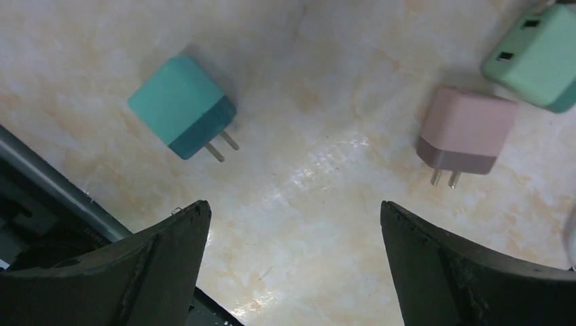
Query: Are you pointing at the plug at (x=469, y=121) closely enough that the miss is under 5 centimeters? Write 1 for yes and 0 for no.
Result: 0
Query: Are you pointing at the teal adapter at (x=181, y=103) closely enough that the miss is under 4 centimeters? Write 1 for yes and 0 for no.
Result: 0
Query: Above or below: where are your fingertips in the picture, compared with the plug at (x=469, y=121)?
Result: below
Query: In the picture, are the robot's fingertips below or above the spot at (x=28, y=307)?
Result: above
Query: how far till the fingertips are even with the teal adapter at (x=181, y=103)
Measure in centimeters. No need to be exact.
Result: 4 centimeters
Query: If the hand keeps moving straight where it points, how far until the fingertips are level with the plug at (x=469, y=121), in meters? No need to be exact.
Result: 0.04 meters
